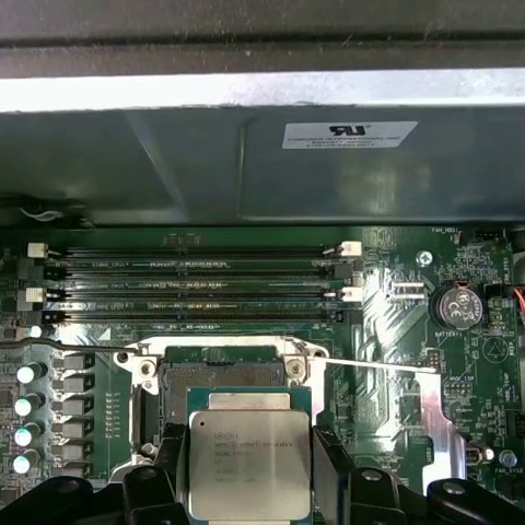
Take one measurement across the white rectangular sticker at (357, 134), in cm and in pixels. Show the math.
Physical size ≈ 3.0 cm
Edge pixels: (283, 136), (409, 134)
Size in the image = sqrt((409 - 283)^2 + (136 - 134)^2) = 126 px
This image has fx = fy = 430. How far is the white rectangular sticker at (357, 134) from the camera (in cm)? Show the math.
Depth = focal length * physical size / size in the image = 430 * 3.0 / 126 = 10.2 cm
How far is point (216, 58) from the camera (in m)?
0.064
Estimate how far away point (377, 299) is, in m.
0.208
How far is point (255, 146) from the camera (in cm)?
11.2
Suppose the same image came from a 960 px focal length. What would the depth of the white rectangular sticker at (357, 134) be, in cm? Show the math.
Depth = focal length * physical size / size in the image = 960 * 3.0 / 126 = 22.9 cm
